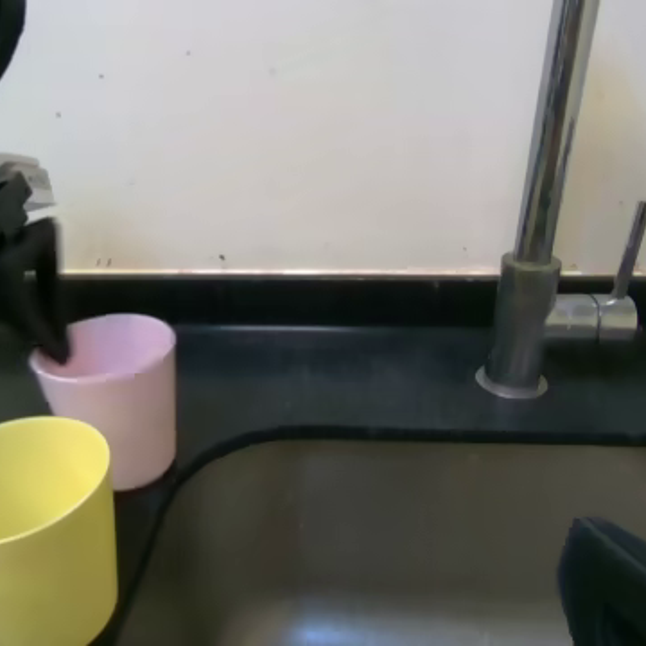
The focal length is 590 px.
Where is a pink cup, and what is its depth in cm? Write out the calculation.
Pixel: (108, 392)
Edge pixels: (49, 401), (174, 401)
Apparent size = 174 - 49 = 125 px
Real size: about 6.6 cm
Distance from the camera = focal length * real size / apparent size = 590 * 6.6 / 125 = 31.2 cm
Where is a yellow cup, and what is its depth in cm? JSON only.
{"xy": [33, 460], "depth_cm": 27.0}
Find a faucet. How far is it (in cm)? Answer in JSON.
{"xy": [539, 314], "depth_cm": 38.2}
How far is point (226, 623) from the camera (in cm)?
31.4
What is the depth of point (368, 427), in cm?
37.5
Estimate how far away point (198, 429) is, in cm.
38.4
